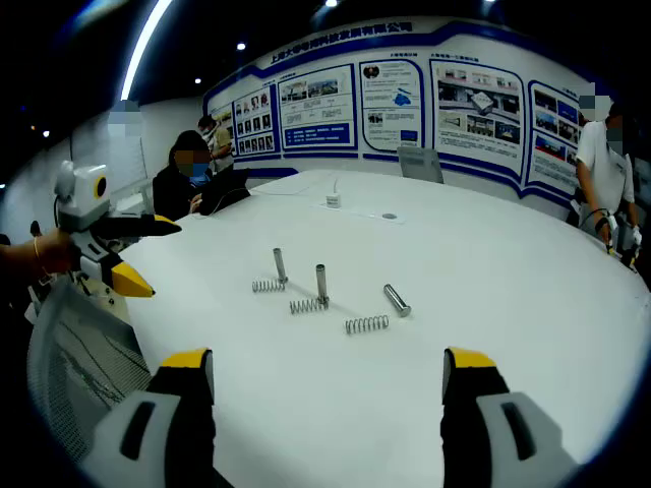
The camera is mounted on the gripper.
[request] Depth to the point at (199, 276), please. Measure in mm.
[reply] About 356 millimeters.
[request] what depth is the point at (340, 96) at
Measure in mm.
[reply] About 1961 millimeters.
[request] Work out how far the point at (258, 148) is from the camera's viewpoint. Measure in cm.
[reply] About 302.8 centimeters.
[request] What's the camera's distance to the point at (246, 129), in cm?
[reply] About 294.9 centimeters.
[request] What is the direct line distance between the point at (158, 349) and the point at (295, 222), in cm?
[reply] About 43.3 centimeters.
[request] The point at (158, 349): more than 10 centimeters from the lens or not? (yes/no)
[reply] Yes.
